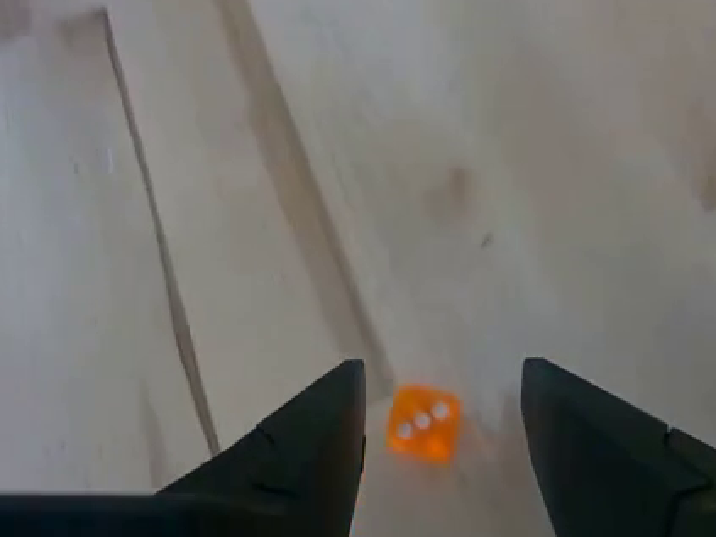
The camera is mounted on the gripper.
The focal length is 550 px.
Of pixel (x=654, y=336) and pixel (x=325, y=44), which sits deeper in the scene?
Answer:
pixel (x=325, y=44)
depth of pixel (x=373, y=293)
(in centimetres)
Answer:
13.8 centimeters
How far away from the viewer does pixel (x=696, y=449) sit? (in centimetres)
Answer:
6.5 centimeters
